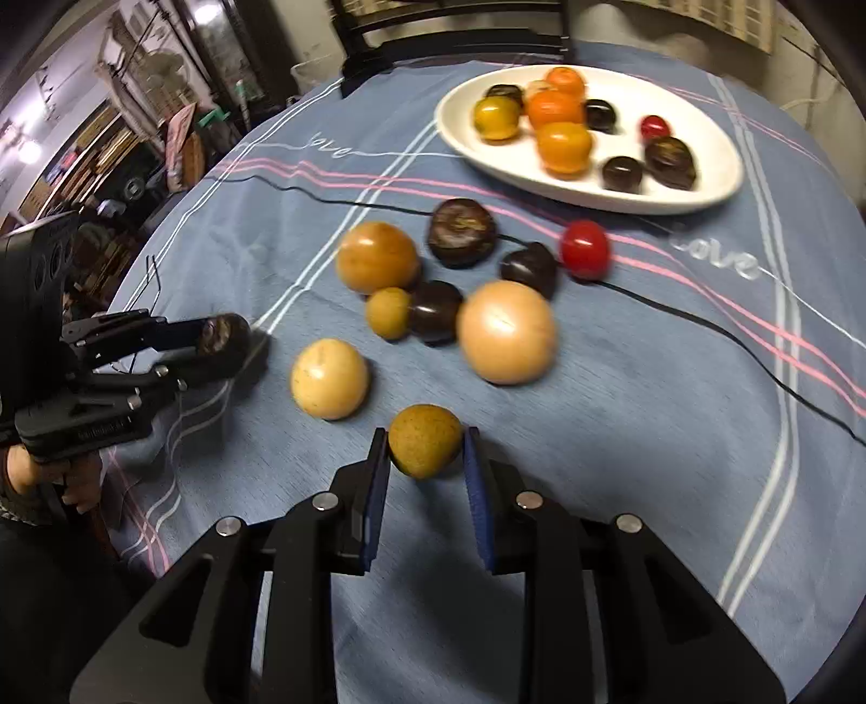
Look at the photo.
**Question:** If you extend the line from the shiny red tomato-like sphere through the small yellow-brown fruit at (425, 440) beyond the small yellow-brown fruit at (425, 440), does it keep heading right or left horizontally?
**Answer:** left

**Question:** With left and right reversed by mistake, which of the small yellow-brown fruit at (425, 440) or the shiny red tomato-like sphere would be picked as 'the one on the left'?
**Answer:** the shiny red tomato-like sphere

